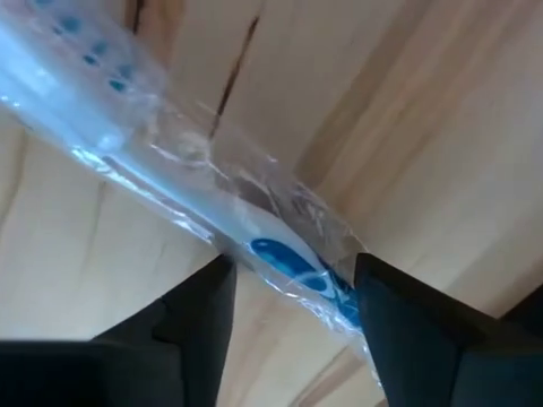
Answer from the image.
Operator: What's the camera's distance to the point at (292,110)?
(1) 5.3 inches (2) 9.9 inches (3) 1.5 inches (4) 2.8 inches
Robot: (4) 2.8 inches
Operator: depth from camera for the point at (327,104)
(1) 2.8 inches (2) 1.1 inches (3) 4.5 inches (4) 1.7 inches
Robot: (1) 2.8 inches
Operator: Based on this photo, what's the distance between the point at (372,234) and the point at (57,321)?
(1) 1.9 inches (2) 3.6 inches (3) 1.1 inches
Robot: (2) 3.6 inches
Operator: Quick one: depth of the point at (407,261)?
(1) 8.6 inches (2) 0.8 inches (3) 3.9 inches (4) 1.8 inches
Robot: (3) 3.9 inches
